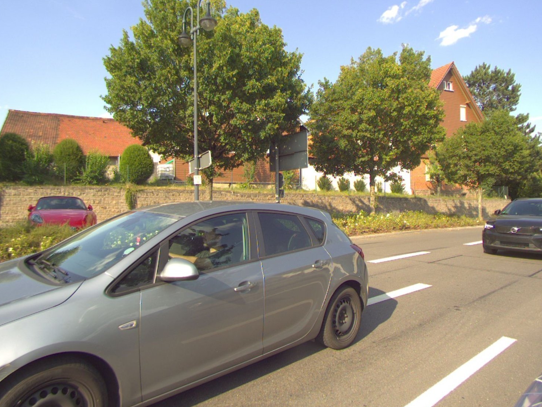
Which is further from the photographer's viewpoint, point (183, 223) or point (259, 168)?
point (259, 168)

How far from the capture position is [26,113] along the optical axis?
38.2m

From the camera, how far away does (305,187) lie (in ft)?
98.1

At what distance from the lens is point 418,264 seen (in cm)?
868

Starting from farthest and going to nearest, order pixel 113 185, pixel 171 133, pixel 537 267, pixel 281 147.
1. pixel 113 185
2. pixel 281 147
3. pixel 171 133
4. pixel 537 267

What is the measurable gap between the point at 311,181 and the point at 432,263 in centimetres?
2189

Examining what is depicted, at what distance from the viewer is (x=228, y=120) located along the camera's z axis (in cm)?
1250

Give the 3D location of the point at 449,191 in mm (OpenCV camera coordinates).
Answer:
(17432, -1185, 36838)

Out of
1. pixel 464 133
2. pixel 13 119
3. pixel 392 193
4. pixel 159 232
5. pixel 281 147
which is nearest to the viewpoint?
pixel 159 232

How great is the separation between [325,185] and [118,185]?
16229mm

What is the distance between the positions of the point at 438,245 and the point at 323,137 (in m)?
7.73

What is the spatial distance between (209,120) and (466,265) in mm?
9236

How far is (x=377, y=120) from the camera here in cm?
1678

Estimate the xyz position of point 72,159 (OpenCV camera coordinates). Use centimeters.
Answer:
(-1138, -244, 2042)

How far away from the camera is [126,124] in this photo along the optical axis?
495 inches

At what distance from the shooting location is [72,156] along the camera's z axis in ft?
67.0

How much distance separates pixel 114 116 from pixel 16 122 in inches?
1222

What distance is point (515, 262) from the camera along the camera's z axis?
9295mm

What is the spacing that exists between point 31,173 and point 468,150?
26.0 m

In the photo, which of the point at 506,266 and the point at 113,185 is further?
the point at 113,185

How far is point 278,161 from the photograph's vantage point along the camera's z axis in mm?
15229

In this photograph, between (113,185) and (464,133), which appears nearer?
(113,185)

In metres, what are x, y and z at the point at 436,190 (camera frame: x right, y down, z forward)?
(15.81, -1.20, 36.01)
